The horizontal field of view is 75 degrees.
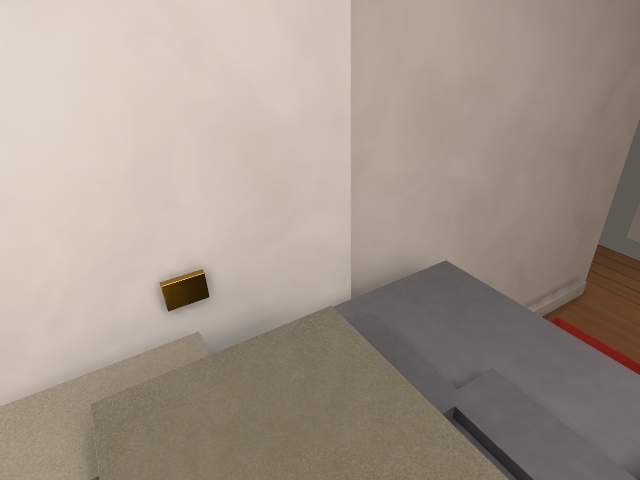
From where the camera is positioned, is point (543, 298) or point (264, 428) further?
point (543, 298)

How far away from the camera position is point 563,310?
8.297ft

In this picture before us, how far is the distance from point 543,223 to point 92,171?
2.070 meters

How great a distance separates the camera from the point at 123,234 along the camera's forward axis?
943 millimetres

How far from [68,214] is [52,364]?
0.380m

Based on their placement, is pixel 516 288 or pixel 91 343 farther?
pixel 516 288

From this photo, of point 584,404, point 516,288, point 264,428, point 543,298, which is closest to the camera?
point 264,428

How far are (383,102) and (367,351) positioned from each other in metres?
0.818

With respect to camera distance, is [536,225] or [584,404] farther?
[536,225]

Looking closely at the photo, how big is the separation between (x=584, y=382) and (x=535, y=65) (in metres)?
1.203

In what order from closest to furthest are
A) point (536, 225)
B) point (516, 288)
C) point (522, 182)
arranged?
point (522, 182)
point (536, 225)
point (516, 288)

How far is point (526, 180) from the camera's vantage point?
1.902 m

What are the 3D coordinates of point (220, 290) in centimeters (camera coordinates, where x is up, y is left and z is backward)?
(-13.9, 27.3, -114.0)

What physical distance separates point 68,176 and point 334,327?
63.2 cm

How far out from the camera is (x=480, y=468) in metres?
0.624

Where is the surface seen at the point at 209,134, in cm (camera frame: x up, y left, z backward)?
(24.2, 25.3, -95.1)

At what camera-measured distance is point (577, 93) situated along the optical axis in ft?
6.008

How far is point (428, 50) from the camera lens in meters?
1.321

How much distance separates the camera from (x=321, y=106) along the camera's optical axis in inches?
42.12

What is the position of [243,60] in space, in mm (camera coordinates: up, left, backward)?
(399, 170, -923)

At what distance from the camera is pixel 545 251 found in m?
2.276

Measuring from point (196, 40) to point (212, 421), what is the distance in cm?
74.3

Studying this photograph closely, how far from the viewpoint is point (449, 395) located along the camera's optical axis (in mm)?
948
